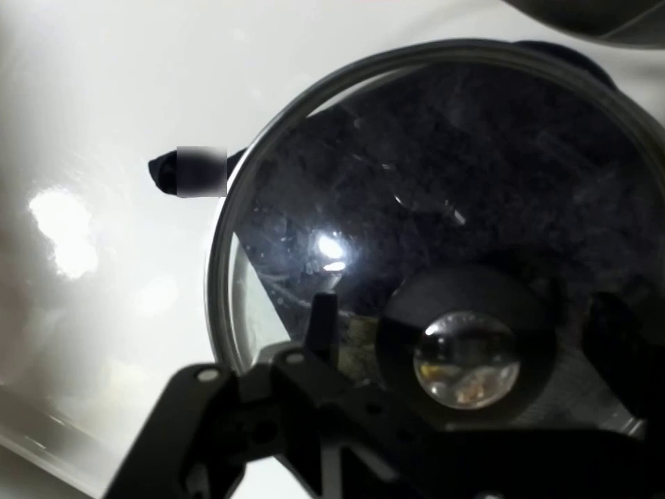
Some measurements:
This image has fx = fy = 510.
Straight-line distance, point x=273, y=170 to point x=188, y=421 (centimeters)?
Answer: 11.7 cm
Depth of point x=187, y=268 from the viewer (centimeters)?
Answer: 21.4 cm
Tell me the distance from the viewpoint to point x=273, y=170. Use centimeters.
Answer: 19.7 cm
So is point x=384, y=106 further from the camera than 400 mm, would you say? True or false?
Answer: false
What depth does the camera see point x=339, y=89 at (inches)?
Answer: 7.5 in
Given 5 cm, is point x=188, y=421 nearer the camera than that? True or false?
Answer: false
